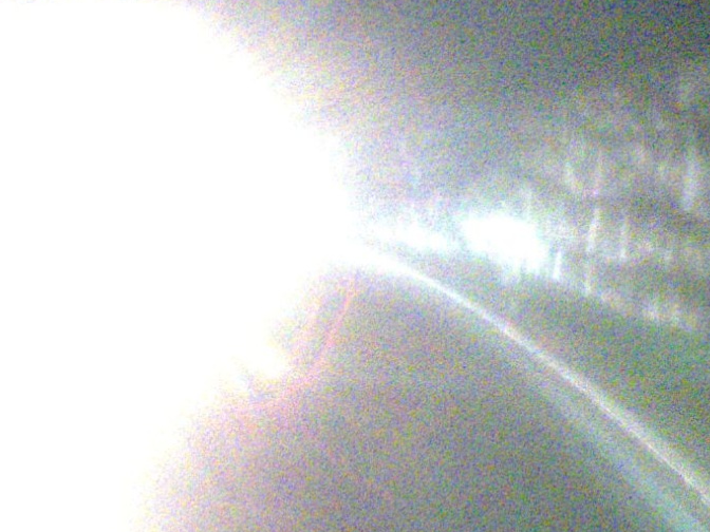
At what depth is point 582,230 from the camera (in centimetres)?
4200

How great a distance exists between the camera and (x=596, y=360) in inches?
1081

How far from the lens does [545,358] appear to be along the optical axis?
29229mm

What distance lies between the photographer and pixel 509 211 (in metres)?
41.9

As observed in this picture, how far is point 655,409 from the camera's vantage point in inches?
879

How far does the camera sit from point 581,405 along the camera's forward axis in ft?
78.1

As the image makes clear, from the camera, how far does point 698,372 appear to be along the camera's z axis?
971 inches
